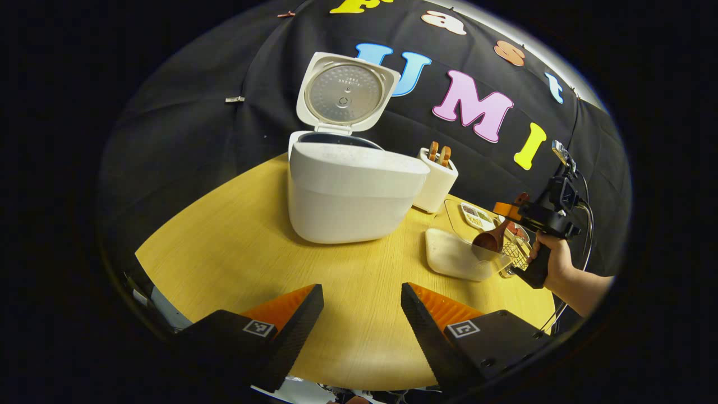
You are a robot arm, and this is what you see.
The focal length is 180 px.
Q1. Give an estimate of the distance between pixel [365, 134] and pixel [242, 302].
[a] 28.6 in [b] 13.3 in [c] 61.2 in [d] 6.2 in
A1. a

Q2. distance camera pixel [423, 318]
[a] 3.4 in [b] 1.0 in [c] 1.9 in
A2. a

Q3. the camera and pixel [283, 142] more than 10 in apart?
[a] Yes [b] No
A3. a

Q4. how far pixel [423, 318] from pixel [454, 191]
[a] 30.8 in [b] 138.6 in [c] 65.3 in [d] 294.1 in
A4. a

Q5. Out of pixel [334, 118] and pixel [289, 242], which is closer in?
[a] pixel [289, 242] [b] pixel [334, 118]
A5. a

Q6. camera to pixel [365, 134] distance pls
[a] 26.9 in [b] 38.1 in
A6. a

